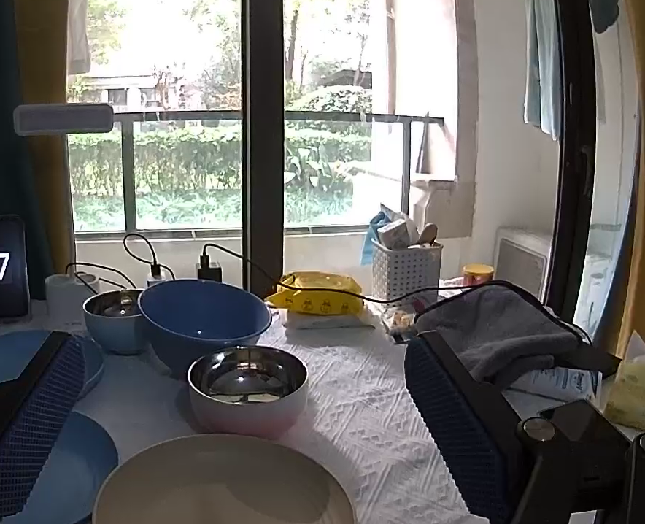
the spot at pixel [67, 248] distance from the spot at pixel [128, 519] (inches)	20.9
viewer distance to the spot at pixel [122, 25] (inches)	39.0
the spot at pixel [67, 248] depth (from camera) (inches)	26.6
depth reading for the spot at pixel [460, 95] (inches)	71.0
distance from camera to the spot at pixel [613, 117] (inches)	65.4
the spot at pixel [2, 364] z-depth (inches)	18.6
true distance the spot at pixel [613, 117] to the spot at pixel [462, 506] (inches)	78.0
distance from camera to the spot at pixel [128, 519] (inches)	11.5
